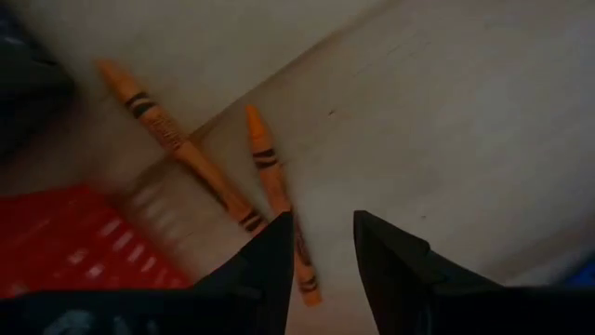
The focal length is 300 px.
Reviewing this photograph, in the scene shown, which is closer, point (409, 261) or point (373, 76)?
point (409, 261)

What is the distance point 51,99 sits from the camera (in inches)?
3.83

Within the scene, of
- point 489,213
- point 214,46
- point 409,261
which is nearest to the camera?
point 409,261

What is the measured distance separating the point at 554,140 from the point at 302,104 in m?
0.101

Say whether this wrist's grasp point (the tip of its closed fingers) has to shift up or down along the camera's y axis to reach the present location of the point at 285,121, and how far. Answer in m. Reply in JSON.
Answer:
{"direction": "up", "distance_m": 0.038}

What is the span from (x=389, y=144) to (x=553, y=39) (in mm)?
67

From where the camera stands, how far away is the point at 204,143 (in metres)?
0.116

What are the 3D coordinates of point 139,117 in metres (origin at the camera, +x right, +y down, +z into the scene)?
(-0.057, -0.019, 0.107)

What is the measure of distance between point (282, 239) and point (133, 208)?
0.264ft

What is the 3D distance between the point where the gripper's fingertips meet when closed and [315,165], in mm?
24

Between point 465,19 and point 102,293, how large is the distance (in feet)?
0.411

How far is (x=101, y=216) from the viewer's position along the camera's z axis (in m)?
0.114

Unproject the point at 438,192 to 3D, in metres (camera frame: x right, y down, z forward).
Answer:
(0.058, 0.009, 0.125)

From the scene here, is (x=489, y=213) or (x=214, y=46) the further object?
(x=489, y=213)

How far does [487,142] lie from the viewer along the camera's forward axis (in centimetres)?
11.9

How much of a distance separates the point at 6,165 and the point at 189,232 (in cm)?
7.5

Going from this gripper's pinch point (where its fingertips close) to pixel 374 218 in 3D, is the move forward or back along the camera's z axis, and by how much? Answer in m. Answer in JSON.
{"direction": "back", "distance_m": 0.018}

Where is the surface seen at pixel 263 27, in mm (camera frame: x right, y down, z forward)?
(-13, -49, 104)

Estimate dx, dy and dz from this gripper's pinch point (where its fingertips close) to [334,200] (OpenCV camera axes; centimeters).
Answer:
(0.4, -0.6, 1.6)

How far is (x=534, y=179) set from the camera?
0.407 feet

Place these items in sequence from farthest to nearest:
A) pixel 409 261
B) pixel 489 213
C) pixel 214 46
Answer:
pixel 489 213 → pixel 214 46 → pixel 409 261

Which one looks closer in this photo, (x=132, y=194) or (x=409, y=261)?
(x=409, y=261)

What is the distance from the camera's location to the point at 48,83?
92mm

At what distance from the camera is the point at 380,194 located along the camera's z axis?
4.92 inches

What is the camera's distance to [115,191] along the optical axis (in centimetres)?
12.2

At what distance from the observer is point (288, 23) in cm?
10.3
